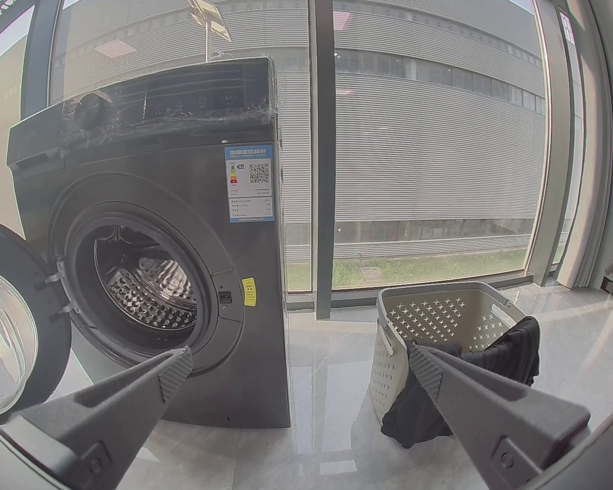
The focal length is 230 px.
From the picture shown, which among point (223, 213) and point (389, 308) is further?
point (389, 308)

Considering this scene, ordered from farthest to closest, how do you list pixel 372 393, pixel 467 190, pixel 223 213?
1. pixel 467 190
2. pixel 372 393
3. pixel 223 213

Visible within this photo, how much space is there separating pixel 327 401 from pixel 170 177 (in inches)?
29.40

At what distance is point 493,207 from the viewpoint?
1101 millimetres

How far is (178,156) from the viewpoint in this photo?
29.2 centimetres

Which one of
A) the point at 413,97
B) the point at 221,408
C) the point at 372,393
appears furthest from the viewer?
the point at 413,97

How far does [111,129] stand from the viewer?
25.8 centimetres

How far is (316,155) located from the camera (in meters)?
0.82

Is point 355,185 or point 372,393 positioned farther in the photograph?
point 355,185

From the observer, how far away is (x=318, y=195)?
0.85m

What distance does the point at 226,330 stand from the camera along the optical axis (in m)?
0.41

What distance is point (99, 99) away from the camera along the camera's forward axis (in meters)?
0.24

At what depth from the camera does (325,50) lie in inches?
26.07

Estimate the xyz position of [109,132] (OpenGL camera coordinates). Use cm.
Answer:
(-29.7, 16.9, -25.8)

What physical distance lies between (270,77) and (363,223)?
868 mm

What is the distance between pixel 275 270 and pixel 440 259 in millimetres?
1125

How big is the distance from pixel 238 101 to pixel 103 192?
277 millimetres

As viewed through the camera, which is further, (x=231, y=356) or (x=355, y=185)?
(x=355, y=185)

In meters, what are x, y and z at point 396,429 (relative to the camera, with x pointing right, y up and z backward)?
(0.202, -0.409, -0.419)

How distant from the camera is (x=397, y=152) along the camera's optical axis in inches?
37.47

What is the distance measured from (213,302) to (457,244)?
126.0 centimetres

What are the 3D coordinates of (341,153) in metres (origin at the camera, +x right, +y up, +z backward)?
(0.153, 0.387, -0.946)

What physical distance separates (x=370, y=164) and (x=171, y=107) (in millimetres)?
864
